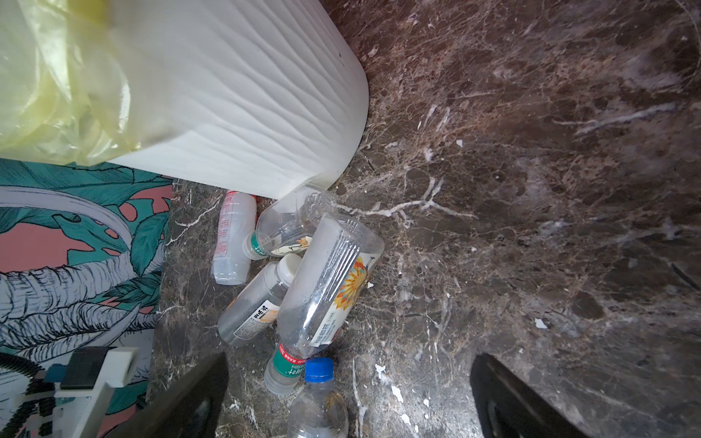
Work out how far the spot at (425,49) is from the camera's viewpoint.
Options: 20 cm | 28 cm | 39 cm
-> 28 cm
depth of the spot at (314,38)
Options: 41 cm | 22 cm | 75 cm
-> 22 cm
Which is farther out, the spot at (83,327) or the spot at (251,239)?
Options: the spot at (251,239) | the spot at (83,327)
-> the spot at (83,327)
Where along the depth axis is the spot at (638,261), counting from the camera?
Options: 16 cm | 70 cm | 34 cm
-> 16 cm
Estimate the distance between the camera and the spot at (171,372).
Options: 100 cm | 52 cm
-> 52 cm
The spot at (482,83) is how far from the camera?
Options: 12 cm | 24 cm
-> 24 cm
